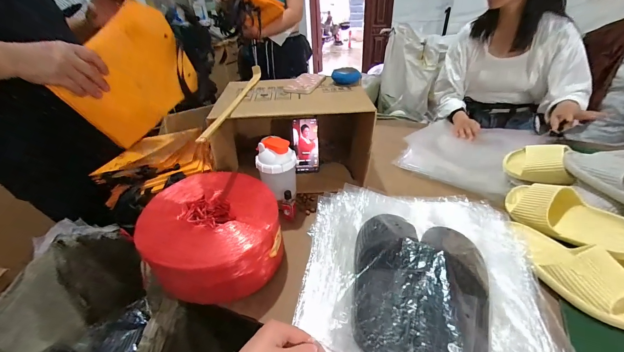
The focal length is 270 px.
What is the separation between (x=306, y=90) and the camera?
0.755 metres

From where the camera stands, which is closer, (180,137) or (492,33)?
(180,137)

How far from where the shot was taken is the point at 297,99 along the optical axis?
28.74 inches

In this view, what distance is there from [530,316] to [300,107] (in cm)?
60.3

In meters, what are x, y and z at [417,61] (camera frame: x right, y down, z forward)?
(0.942, -1.021, 2.433)

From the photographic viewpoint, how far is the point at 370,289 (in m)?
0.421

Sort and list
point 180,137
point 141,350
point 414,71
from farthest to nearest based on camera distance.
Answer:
point 414,71 > point 180,137 > point 141,350

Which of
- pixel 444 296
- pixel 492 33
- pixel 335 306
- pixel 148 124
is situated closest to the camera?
pixel 444 296

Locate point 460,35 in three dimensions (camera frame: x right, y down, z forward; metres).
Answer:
(0.622, -0.589, 1.138)

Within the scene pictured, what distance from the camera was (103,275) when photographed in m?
0.743

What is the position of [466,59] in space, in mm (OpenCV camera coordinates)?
(653, -492, 1144)

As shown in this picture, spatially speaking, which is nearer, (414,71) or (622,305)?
(622,305)

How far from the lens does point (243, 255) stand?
1.593 feet

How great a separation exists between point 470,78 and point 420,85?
1481 mm

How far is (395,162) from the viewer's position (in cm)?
87.5

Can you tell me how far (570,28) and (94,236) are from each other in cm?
163.5

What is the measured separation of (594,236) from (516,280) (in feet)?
0.778

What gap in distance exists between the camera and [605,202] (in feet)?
1.905

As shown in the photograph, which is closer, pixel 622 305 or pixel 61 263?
pixel 622 305

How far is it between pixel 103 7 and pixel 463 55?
49.58 inches

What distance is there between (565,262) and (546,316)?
0.128 metres

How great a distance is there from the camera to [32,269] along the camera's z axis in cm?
60.9

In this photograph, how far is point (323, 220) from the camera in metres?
0.606
